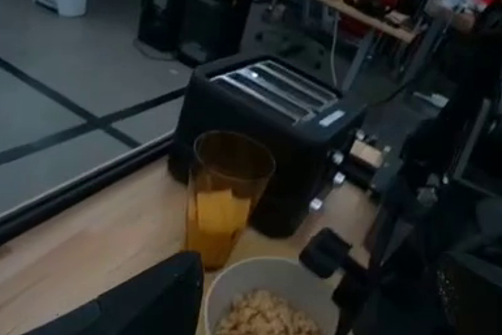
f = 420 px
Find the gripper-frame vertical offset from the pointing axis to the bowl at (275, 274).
0.191 m down

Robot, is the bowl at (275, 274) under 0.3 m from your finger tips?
no

